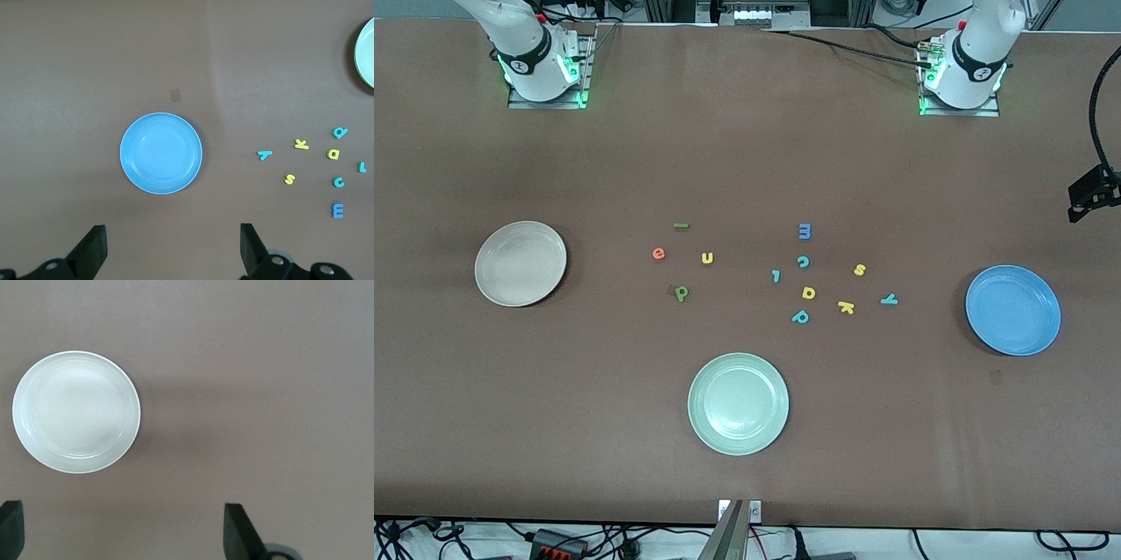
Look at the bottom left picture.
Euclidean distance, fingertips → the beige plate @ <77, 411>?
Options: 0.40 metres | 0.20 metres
0.40 metres
